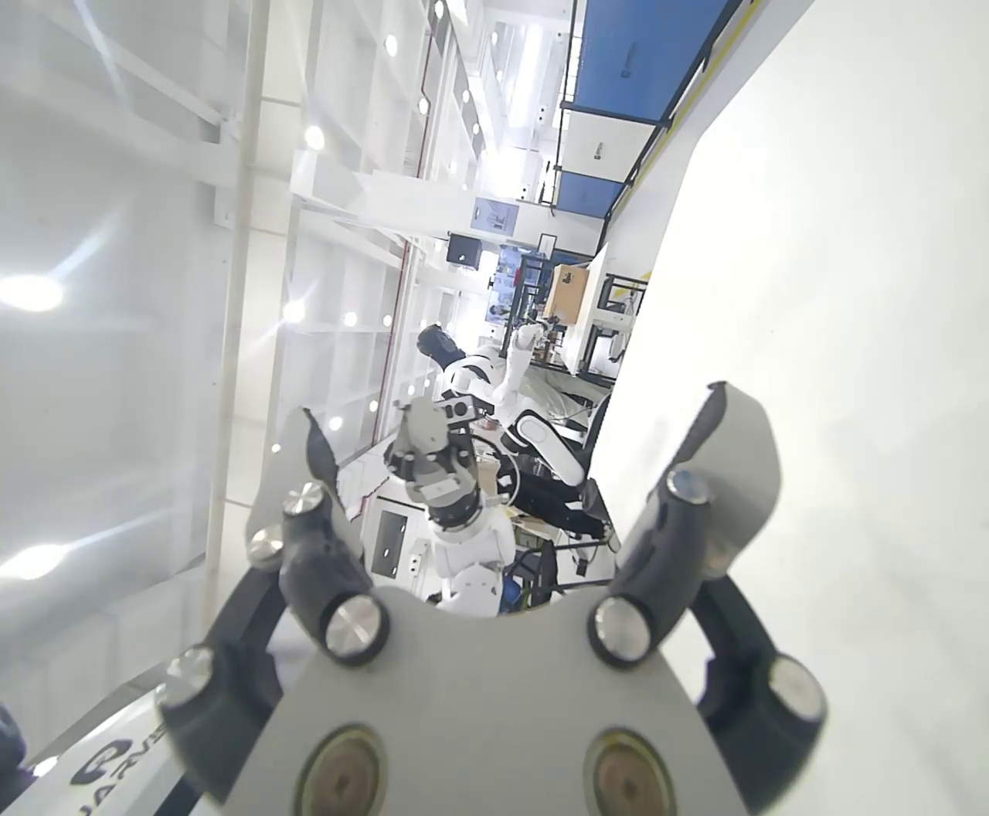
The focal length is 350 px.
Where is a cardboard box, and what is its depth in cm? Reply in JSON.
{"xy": [568, 287], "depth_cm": 169.8}
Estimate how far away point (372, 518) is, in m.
5.01
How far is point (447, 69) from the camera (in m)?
4.37
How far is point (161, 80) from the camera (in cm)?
215.2
